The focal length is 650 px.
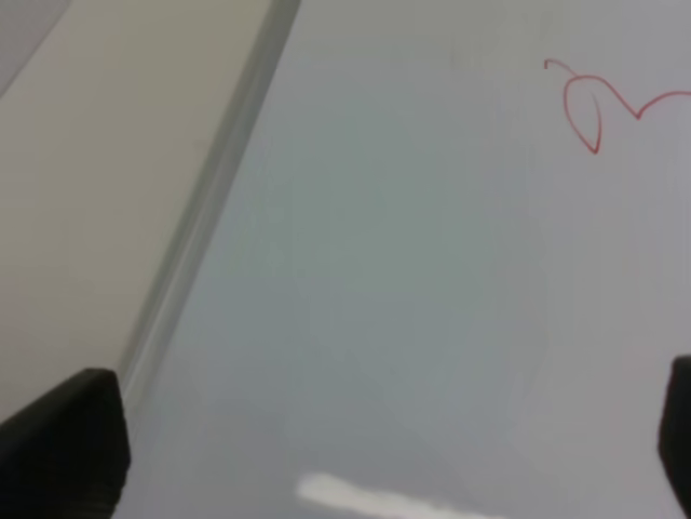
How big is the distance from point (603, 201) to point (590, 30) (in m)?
0.170

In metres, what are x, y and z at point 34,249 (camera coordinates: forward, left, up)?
(0.379, 0.182, 0.008)

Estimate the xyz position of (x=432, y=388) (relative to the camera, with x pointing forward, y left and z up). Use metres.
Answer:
(0.355, -0.044, -0.068)

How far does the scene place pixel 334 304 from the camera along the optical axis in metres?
0.379

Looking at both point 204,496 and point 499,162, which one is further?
point 499,162

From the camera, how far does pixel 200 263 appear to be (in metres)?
0.387

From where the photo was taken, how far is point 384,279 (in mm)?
393

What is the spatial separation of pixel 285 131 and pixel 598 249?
0.220m

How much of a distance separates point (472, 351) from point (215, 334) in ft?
0.472

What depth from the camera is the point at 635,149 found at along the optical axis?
18.14 inches

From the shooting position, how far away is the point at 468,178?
0.438 m

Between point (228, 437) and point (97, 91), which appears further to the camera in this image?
point (97, 91)

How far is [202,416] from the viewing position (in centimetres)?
33.0

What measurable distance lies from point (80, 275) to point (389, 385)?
18.4 cm

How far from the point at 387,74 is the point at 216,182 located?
15.5cm

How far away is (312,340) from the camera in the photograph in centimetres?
36.4

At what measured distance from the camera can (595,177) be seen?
17.55 inches

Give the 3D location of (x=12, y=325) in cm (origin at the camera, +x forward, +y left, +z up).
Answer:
(34.8, 17.8, -3.3)

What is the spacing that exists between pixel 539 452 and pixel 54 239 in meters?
0.295

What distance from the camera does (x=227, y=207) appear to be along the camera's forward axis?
412mm

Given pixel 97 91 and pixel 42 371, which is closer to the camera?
pixel 42 371
